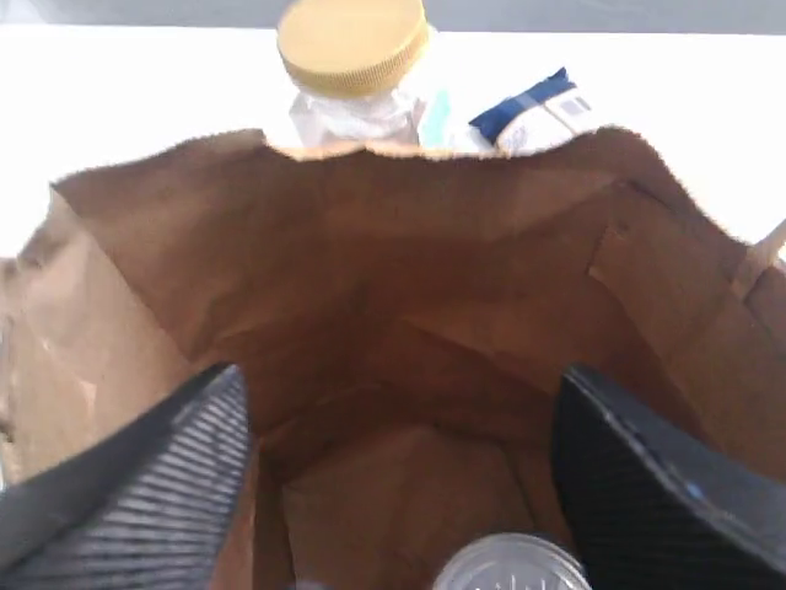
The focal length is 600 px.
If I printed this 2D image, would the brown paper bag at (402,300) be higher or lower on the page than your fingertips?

The brown paper bag at (402,300) is higher in the 2D image.

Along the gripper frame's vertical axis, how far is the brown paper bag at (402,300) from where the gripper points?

Move 3.4 cm down.

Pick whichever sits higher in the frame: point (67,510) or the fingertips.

The fingertips are higher in the frame.

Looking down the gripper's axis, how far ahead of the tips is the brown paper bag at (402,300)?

Close to 14.8 cm.

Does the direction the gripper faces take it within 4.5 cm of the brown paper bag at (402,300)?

yes

